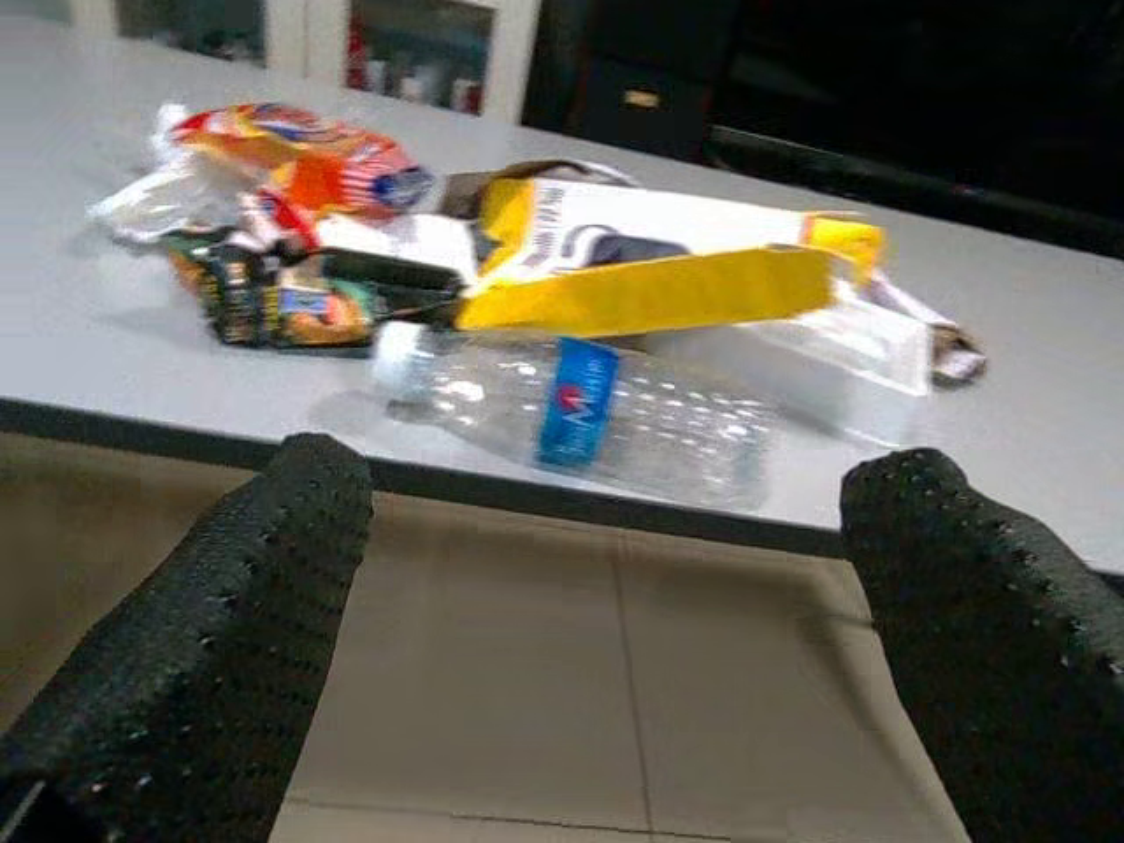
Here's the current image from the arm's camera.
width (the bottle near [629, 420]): 5.0 cm
